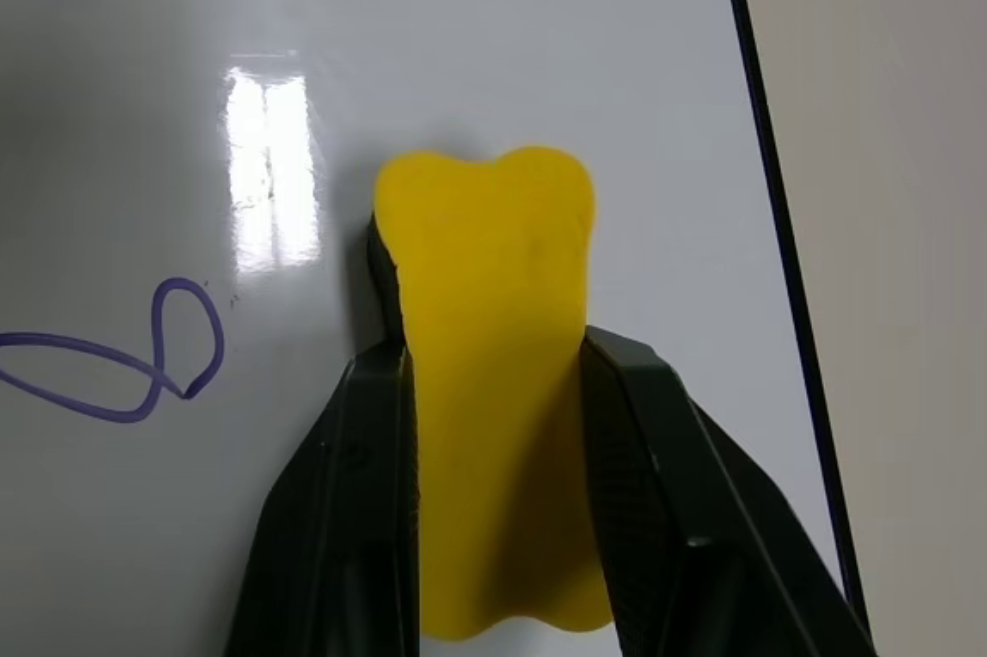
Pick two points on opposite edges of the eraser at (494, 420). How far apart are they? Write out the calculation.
Actual size ≈ 6.3 cm
Endpoints: (482, 163), (504, 619)
Size in pixels = sqrt((504 - 482)^2 + (619 - 163)^2) = 457 px
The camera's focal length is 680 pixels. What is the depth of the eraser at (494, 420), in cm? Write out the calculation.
Distance = focal length * actual size / size in pixels = 680 * 6.3 / 457 = 9.4 cm
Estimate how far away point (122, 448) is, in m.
0.098
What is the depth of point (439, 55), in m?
0.122
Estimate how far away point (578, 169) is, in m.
0.099
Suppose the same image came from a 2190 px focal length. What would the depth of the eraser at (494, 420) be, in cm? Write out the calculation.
Distance = focal length * actual size / size in pixels = 2190 * 6.3 / 457 = 30.2 cm
